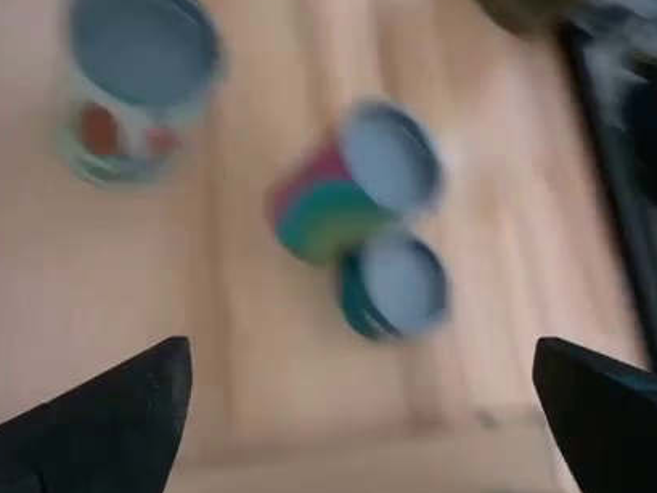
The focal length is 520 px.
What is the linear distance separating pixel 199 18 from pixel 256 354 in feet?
0.55

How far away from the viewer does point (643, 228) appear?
1.647 feet

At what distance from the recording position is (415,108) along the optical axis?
0.42m

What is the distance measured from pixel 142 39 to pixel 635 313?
47.2 centimetres

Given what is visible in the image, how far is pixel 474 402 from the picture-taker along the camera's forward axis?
34.8 cm

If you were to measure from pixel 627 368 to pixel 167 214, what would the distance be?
0.24m

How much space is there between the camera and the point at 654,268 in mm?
488

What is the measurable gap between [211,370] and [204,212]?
8.8 centimetres

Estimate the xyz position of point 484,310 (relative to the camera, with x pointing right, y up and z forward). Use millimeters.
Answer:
(114, -47, 382)

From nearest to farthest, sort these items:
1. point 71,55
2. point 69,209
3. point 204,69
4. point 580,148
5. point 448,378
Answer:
point 71,55, point 204,69, point 69,209, point 448,378, point 580,148

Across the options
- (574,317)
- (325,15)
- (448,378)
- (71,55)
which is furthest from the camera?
(574,317)

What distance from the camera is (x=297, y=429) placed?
0.913ft

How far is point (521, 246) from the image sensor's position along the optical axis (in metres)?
0.43

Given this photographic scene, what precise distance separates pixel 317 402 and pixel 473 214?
20.3 centimetres

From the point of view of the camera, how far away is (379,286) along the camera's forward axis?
30.3 cm

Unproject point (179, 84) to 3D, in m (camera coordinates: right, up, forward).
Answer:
(-0.064, 0.069, 0.223)

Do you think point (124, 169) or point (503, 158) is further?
point (503, 158)

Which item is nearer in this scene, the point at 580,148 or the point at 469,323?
the point at 469,323

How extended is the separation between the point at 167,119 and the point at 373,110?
0.11 m

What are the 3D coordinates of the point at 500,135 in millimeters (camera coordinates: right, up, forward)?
(151, 97, 462)

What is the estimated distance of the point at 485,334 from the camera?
0.38 m

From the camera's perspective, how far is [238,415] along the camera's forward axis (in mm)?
265

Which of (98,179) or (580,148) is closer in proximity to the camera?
(98,179)
